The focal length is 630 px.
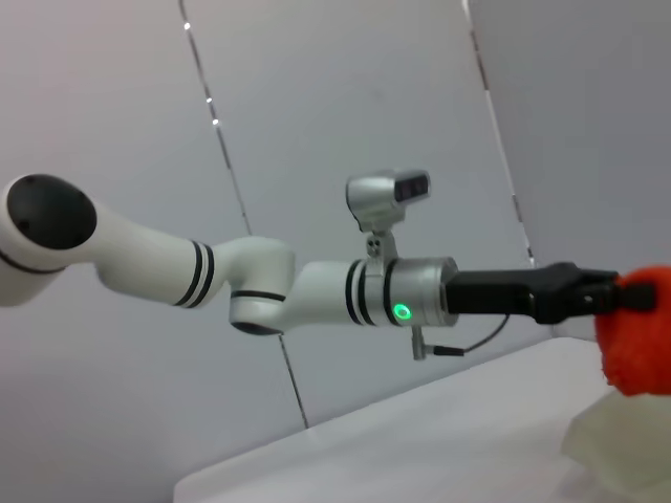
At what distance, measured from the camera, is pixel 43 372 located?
2.612ft

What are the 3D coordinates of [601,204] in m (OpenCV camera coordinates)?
(0.334, -0.062, 0.827)

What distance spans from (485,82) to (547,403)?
1.604 ft

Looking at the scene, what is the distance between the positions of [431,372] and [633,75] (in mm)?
489

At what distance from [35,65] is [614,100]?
2.288ft

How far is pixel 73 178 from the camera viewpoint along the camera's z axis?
79.8cm

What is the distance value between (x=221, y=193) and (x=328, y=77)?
0.733 ft

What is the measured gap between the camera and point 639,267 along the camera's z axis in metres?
0.802

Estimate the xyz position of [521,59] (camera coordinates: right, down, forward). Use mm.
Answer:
(247, -268, 882)

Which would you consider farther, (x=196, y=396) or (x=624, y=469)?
(x=196, y=396)

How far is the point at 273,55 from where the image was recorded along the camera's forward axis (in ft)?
2.848

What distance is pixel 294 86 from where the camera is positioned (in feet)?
2.882

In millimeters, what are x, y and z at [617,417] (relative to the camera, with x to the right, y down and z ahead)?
(232, 139, 542)

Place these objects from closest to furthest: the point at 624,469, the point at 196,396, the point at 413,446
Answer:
the point at 624,469 → the point at 413,446 → the point at 196,396

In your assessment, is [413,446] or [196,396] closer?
[413,446]

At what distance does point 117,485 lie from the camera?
824mm

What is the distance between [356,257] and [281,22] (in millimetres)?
340

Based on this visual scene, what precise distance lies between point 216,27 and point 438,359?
0.568 m

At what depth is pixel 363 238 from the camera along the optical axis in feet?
3.015

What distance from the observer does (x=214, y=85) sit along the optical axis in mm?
846

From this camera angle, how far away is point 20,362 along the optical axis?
0.788m

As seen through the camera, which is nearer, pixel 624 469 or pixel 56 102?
pixel 624 469

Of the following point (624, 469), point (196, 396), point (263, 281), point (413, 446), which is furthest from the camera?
point (196, 396)
